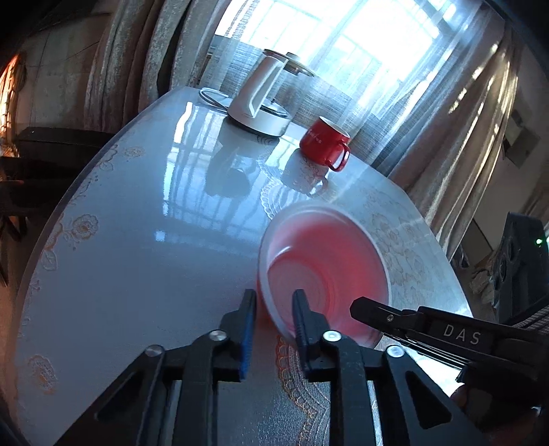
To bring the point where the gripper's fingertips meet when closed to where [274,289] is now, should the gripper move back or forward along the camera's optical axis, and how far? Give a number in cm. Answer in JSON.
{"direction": "forward", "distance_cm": 3.8}

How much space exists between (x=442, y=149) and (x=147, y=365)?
48.09 inches

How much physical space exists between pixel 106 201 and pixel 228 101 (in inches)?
16.41

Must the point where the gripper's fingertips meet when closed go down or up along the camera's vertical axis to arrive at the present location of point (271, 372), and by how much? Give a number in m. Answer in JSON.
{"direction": "down", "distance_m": 0.059}

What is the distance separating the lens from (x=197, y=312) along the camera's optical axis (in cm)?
13.2

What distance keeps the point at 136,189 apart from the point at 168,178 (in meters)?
0.039

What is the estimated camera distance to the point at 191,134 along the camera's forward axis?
0.887 ft

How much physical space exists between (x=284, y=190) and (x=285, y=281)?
0.485 feet

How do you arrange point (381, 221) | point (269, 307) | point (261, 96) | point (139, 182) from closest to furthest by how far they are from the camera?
1. point (269, 307)
2. point (139, 182)
3. point (261, 96)
4. point (381, 221)

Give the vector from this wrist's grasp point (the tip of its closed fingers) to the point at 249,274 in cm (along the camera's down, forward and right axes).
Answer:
(-0.5, 4.3, -1.9)

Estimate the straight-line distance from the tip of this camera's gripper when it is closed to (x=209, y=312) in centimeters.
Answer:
4.7

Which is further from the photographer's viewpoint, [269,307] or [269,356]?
[269,356]

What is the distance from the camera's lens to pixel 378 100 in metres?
0.733

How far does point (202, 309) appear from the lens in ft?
0.444

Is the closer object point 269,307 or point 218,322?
point 269,307

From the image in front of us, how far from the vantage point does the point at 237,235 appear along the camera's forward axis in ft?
0.635

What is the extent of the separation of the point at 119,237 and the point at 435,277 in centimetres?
59.0

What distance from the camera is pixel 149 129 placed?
0.234m

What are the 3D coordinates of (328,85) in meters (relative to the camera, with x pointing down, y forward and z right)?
(-0.649, 0.694, 0.238)

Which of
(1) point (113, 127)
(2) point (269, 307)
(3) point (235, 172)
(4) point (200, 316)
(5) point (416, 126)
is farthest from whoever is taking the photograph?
(5) point (416, 126)

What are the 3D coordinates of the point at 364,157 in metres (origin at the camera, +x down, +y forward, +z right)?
(-0.417, 0.953, 0.473)

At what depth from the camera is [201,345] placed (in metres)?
0.069

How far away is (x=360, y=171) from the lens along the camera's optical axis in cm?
57.1

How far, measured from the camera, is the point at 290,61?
26.6 cm

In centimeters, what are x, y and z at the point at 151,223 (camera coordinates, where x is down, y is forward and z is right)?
(-1.2, 15.6, -10.2)

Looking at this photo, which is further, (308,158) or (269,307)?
(308,158)

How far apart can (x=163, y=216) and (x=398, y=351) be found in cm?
18.9
